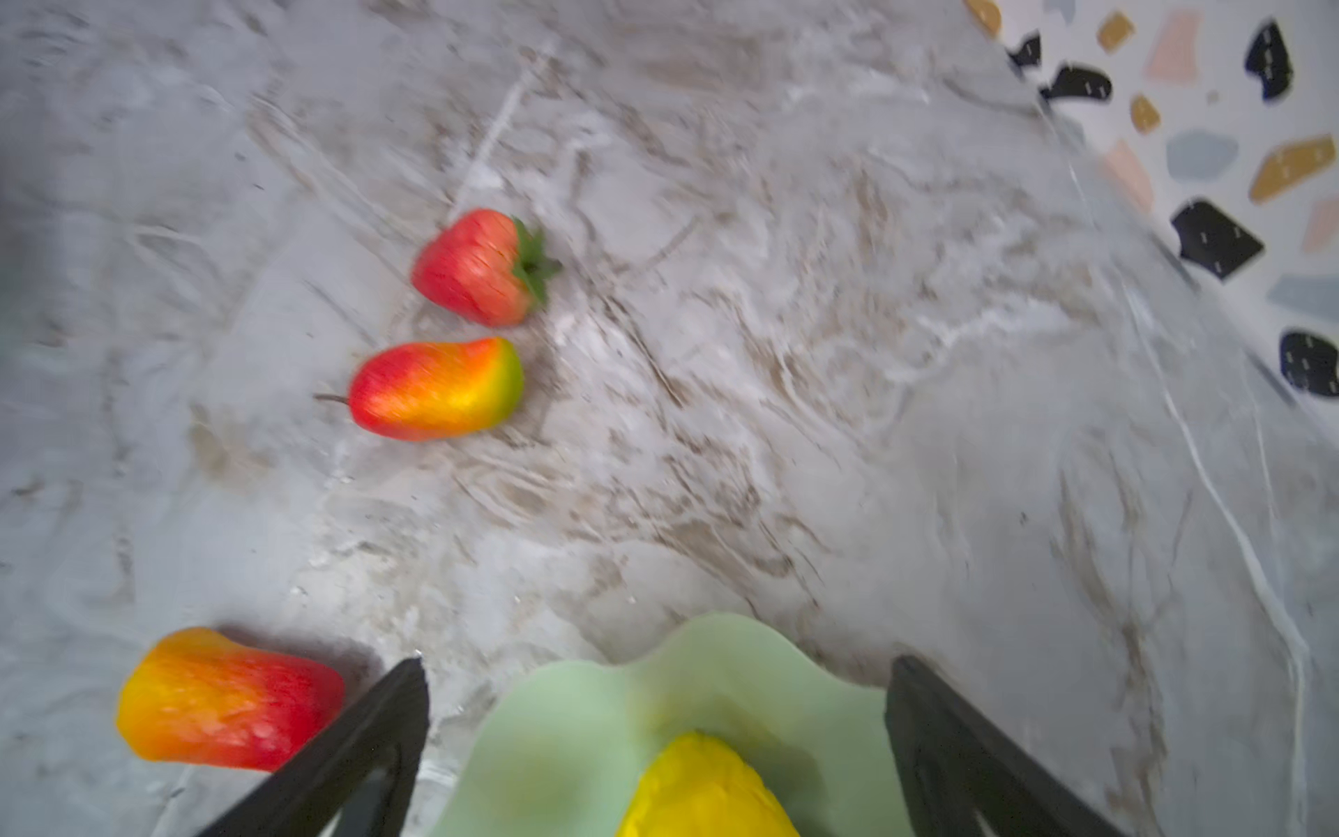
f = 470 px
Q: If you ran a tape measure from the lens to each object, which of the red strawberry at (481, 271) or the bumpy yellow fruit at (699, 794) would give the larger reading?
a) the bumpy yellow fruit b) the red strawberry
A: b)
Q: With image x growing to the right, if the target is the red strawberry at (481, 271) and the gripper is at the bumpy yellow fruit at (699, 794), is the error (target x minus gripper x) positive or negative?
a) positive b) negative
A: b)
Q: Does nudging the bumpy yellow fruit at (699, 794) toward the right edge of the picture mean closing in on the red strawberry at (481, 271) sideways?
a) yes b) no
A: b)
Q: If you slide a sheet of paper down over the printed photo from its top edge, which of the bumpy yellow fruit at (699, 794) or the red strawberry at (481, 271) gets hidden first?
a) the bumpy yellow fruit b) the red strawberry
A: b)
